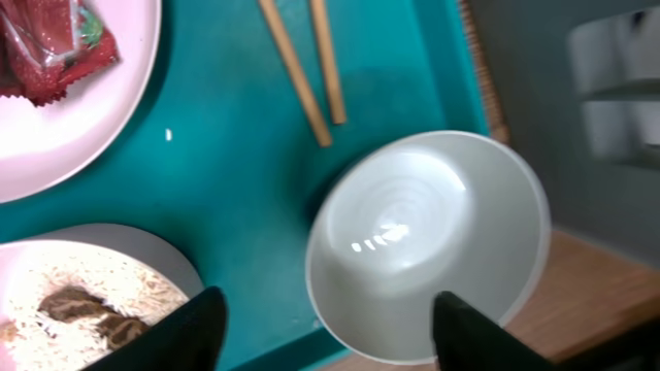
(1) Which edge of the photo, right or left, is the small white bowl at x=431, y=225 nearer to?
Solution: right
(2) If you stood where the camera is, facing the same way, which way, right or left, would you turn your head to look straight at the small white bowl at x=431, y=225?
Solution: right
